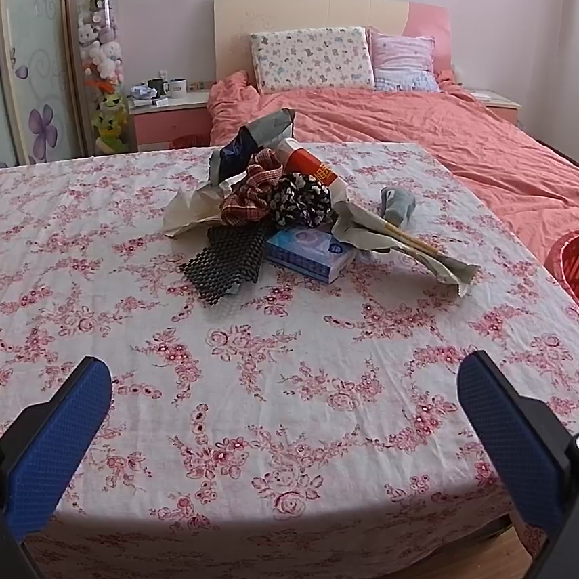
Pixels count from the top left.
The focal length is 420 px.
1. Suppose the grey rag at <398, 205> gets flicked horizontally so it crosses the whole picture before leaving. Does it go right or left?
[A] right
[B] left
B
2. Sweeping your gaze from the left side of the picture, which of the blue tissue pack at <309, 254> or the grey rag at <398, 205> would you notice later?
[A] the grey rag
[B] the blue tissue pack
A
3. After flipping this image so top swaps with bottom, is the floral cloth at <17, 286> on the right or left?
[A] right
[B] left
B
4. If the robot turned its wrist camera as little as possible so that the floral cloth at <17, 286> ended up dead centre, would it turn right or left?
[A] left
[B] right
A
